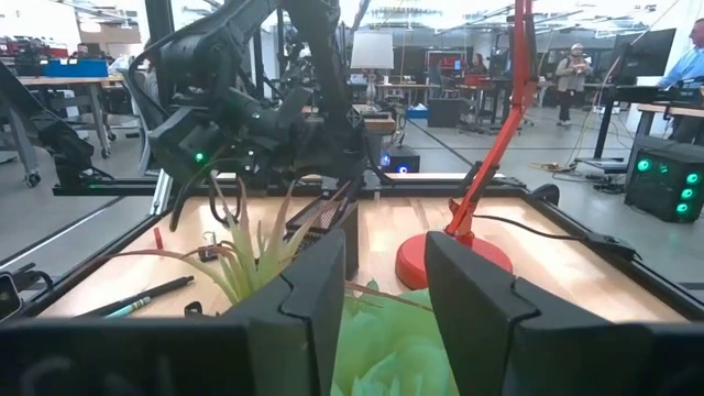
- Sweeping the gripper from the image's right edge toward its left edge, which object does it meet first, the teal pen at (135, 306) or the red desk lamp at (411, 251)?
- the red desk lamp
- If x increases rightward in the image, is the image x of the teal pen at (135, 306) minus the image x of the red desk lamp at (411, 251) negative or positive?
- negative
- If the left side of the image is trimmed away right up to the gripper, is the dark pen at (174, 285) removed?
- yes
